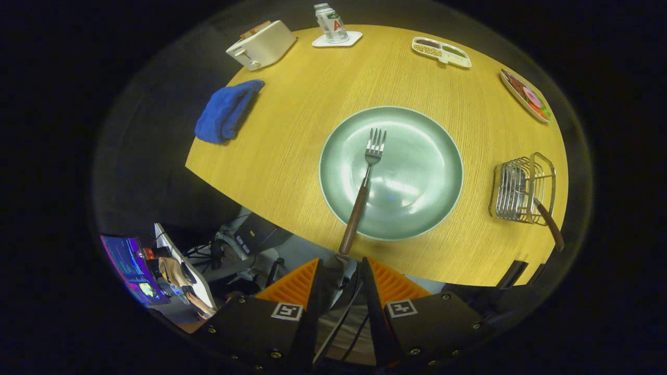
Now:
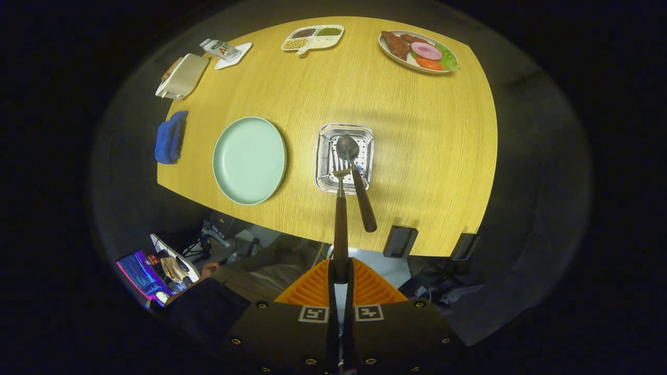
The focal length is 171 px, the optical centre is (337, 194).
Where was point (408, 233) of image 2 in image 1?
[520, 268]
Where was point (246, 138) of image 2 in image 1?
[387, 131]
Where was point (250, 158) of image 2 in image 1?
[392, 161]
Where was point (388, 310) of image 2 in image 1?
on the gripper
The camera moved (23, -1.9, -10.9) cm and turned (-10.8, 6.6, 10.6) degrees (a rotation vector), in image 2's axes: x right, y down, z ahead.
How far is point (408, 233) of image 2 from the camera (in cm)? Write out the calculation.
Same point in image 1: (520, 268)
Lens distortion: too large to triangulate
Estimated depth: about 31.3 cm
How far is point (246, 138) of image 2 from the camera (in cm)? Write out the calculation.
Same point in image 1: (387, 131)
Lens distortion: too large to triangulate
Estimated depth: about 32.7 cm
